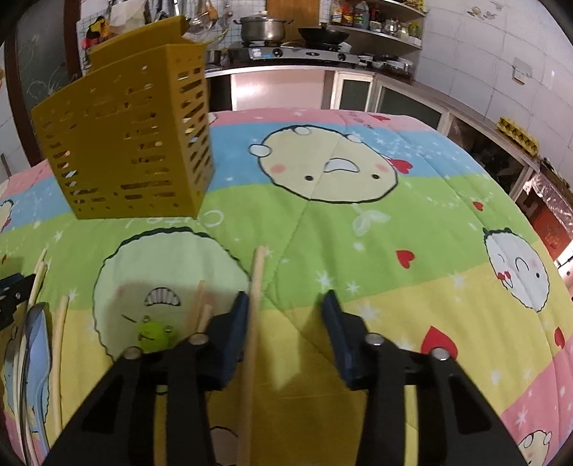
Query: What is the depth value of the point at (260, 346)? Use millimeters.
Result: Around 108 millimeters
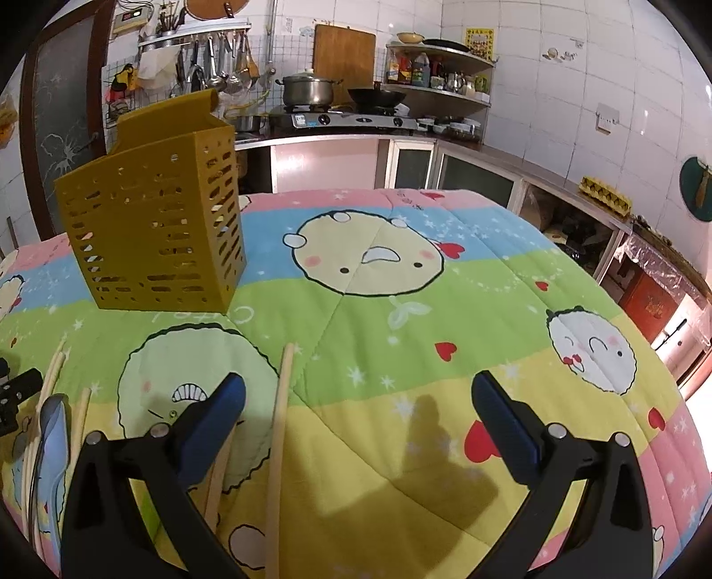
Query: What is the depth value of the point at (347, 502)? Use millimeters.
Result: Around 98 millimeters
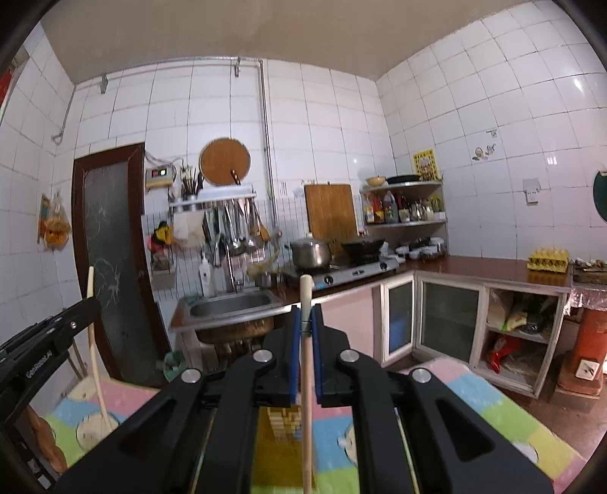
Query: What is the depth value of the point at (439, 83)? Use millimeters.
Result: Around 1418 millimeters
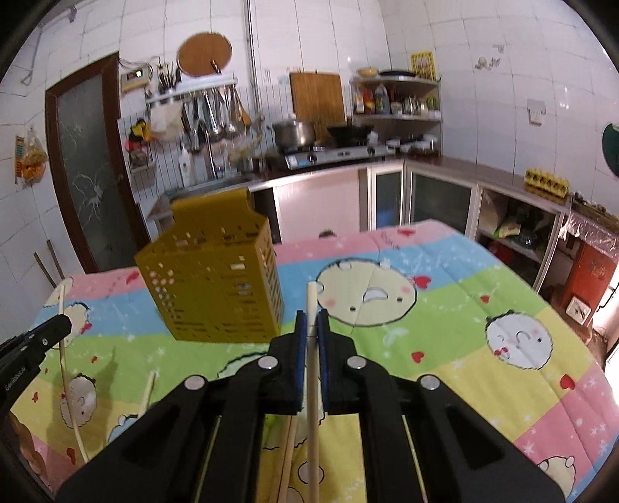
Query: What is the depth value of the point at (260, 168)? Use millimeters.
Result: Around 1428 millimeters
